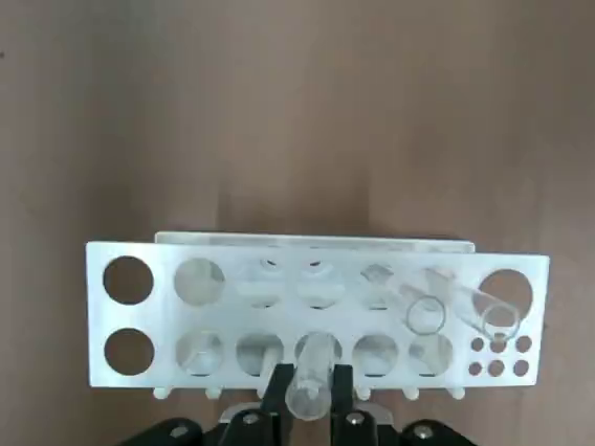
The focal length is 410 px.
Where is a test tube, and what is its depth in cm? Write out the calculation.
Location: (492, 316)
Edges: (462, 321), (477, 289)
Size in pixels = sqrt((477 - 462)**2 + (321 - 289)**2) = 35 px
Physical size ~ 1.7 cm
Depth = focal length * physical size / size in pixels = 410 * 1.7 / 35 = 19.9 cm
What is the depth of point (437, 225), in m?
0.291
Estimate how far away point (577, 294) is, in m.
0.307
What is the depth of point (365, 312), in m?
0.189
